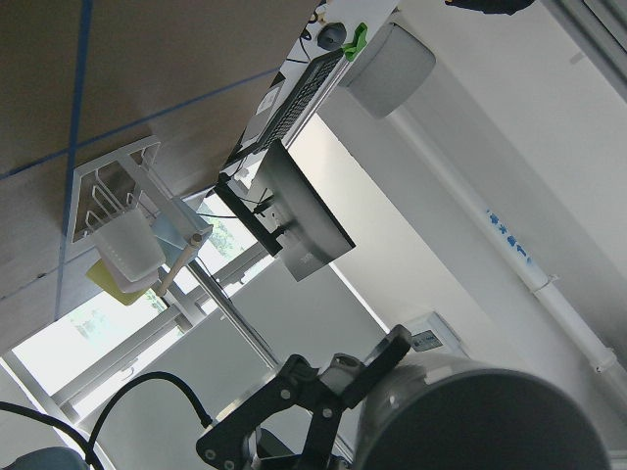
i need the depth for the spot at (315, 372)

0.25 m

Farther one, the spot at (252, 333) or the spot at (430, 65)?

The spot at (430, 65)

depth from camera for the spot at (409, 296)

2.80 m

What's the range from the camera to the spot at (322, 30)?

1.09 m

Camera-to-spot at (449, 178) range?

2.53 m

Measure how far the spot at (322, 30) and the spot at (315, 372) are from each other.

1.01 m

